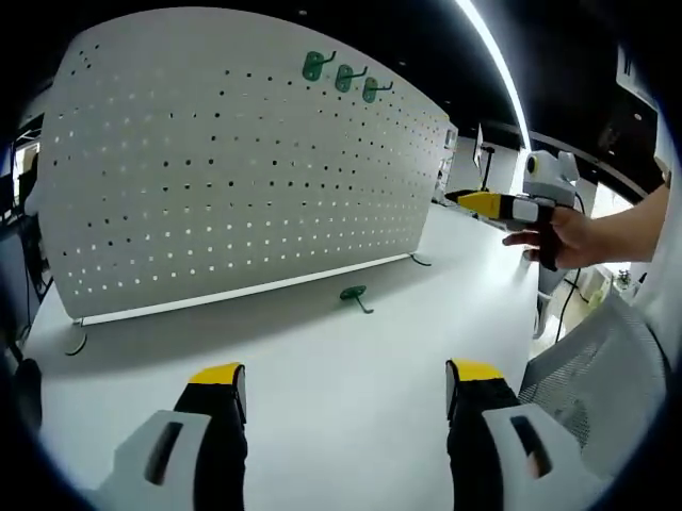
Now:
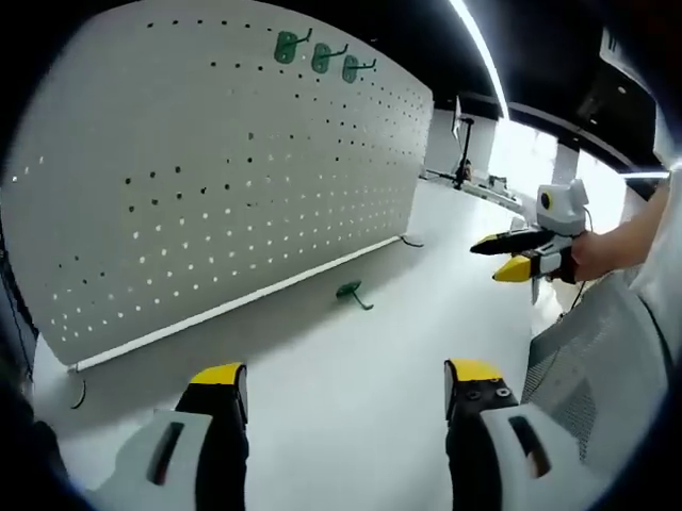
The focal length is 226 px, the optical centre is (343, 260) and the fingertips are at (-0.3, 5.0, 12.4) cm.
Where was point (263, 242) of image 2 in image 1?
[279, 238]
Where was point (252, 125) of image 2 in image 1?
[278, 132]
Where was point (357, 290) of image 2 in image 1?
[361, 296]
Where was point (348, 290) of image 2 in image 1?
[353, 294]
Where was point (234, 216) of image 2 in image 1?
[256, 211]
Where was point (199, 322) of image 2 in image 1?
[209, 302]
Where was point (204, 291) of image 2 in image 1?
[218, 274]
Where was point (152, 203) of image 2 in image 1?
[185, 188]
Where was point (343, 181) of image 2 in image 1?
[358, 193]
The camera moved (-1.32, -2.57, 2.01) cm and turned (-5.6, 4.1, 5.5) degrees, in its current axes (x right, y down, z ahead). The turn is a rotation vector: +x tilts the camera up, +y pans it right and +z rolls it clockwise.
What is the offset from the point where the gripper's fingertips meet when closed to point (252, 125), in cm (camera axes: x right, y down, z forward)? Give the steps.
Match in image 1: (278, 132)
Lens distortion: too large to triangulate
Depth: about 18.6 cm
Right of the camera: about -9.3 cm
Down from the camera: about -13.7 cm
From the fingertips = (right, down, depth) - fingertips = (-9.3, -13.7, 18.6) - (-0.3, 5.0, 12.4) = (-9.0, -18.7, 6.2) cm
Is that point where the fingertips would close? no
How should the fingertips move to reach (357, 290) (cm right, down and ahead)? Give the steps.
Match in image 1: (361, 296)
Lens distortion: small
Without the rotation = (361, 296) rotated by (5.6, -4.1, -5.5) degrees = (347, 272)
Disparity in y = 272 - 290 = -18 px
Pixels from centre = 272 - 260 = 12 px
Depth = (focal length * move down - pixels from centre * move ahead) / disparity = (226 * (-2.57) - 12 * 2.01) / (-18) = (-580.82 - 24.12) / (-18) = -604.94 / (-18) = 33.6 cm
Right of the camera = (x - centre x) * depth / focal length = (357 - 343) * 33.6 / 226 = 2.1 cm
Down from the camera = (y - centre y) * depth / focal length = (290 - 260) * 33.6 / 226 = 4.5 cm
From the fingertips = (right, down, depth) - fingertips = (2.1, 4.5, 33.6) - (-0.3, 5.0, 12.4) = (2.4, -0.5, 21.2) cm
Is that point where the fingertips would close? no
